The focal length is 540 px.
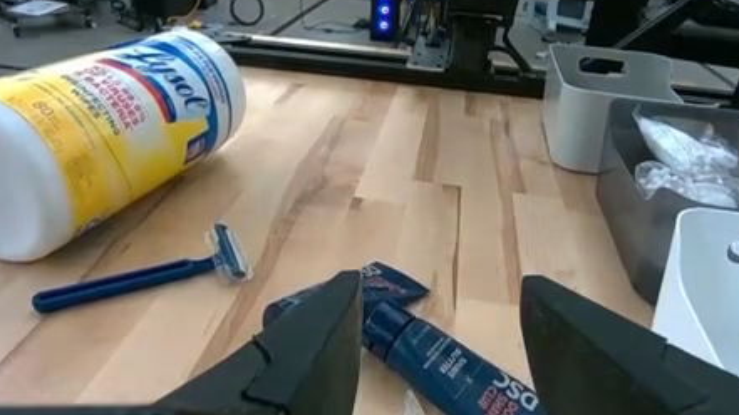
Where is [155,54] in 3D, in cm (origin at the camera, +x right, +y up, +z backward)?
(-13.7, 9.8, -35.1)

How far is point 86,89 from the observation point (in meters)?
0.304

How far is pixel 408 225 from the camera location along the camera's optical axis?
319 mm

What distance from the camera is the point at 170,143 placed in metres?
0.334

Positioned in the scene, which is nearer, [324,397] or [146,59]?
[324,397]

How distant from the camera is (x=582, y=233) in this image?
1.048 feet

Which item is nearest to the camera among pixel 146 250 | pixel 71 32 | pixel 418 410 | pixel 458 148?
pixel 418 410

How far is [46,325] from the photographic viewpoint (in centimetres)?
25.1

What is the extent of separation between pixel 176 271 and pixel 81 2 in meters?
3.584

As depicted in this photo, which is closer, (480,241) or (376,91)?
(480,241)

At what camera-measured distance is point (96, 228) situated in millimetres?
309

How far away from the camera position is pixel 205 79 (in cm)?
36.3

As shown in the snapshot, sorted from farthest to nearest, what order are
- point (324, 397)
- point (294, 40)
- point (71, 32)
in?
point (71, 32)
point (294, 40)
point (324, 397)

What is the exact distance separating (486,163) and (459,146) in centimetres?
2.8

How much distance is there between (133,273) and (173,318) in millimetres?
34

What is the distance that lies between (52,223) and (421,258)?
0.188 metres

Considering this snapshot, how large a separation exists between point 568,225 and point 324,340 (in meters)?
0.280

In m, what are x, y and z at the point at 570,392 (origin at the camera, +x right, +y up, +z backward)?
(0.031, -0.029, -0.082)

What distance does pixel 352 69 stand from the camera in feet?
1.682

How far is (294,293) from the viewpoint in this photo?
10.53 inches

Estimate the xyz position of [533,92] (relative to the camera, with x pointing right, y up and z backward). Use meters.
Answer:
(0.155, 0.108, -0.502)

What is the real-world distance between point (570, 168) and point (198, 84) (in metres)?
0.268
